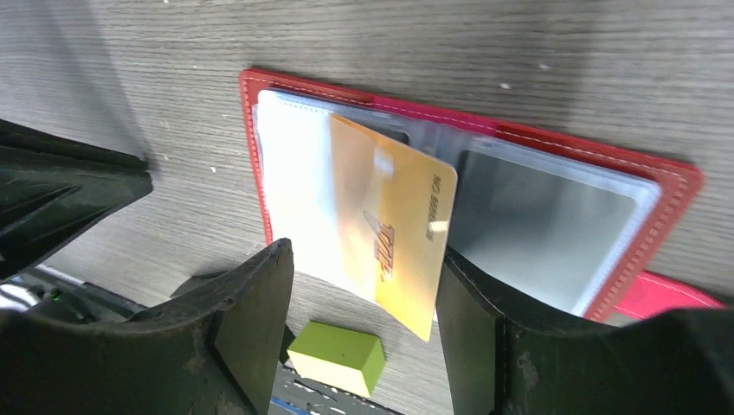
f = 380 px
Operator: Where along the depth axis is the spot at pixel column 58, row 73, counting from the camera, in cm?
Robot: 20.8 cm.
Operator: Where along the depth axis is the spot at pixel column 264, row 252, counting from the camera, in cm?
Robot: 13.0 cm.
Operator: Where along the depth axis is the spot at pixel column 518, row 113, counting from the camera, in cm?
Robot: 11.8 cm.
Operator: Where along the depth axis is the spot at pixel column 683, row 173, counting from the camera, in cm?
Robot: 10.6 cm.
